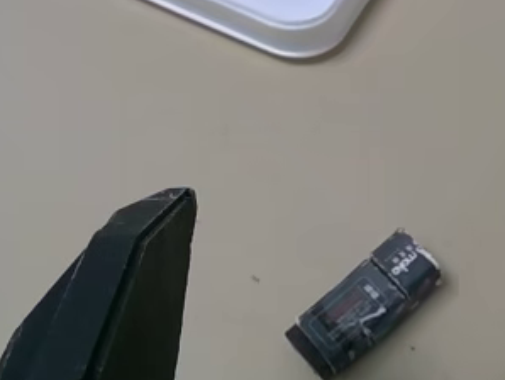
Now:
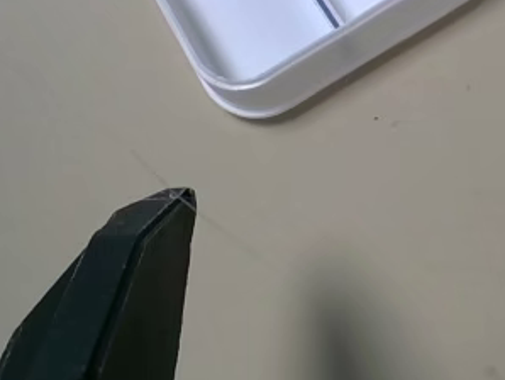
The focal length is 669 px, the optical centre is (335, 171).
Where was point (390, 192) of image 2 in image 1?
hidden
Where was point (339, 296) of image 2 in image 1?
out of view
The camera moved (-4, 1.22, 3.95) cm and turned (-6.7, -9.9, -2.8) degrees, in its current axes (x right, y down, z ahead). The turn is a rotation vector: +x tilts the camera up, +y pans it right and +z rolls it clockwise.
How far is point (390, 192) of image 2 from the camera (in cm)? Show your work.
Same point in image 1: hidden, so can't triangulate
Estimated depth ≈ 16.4 cm
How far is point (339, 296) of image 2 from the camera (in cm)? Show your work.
Same point in image 1: out of view, so can't triangulate
Estimated depth ≈ 15.7 cm
